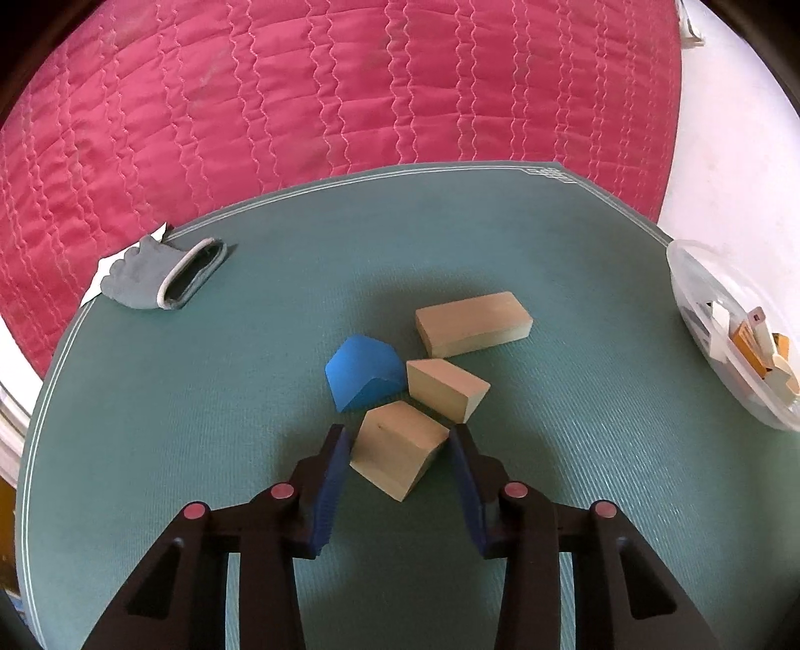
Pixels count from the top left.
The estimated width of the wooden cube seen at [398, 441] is 3.1 cm.
